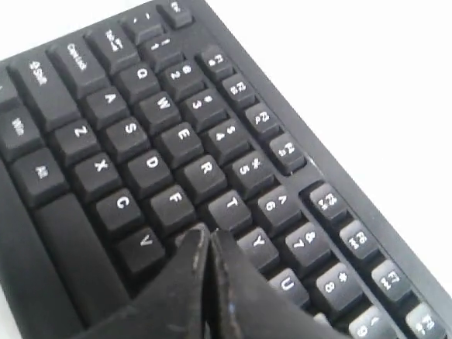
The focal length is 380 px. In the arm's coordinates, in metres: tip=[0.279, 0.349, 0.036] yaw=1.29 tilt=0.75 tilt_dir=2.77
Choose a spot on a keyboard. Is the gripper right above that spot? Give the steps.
Keyboard: pixel (136, 131)
Where the gripper would land: (200, 286)
Error right in the image: about -0.029 m
Error up in the image: about 0.064 m
Image right, in the arm's axes = (cos(yaw), sin(yaw)) = (cos(1.29), sin(1.29)) = (0.277, 0.961)
Image up, in the arm's axes = (-sin(yaw), cos(yaw)) = (-0.961, 0.277)
Move = error right * image right + error up * image up = -0.029 * (0.277, 0.961) + 0.064 * (-0.961, 0.277) = (-0.070, -0.010) m
Goal = tip + move = (0.279, 0.349) + (-0.070, -0.010) = (0.209, 0.339) m
Distance to move = sqrt((-0.070)^2 + (-0.010)^2) = 0.071 m
Lined up (within 0.02 m)? 0.071 >= 0.02, so no
